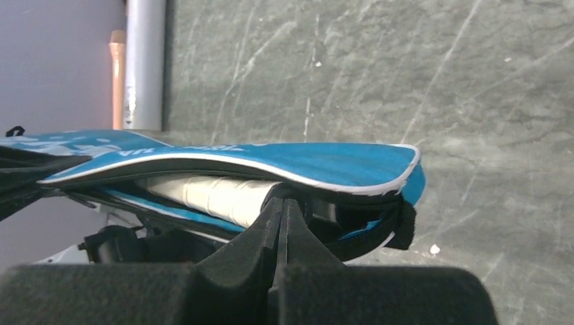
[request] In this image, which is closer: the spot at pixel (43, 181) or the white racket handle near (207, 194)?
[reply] white racket handle near (207, 194)
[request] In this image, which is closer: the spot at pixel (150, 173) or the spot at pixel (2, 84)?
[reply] spot at pixel (150, 173)
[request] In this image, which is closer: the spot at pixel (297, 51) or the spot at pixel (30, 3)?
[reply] spot at pixel (297, 51)
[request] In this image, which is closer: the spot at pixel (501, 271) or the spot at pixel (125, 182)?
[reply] spot at pixel (125, 182)
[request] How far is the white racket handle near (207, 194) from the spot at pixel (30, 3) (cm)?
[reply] 70.7
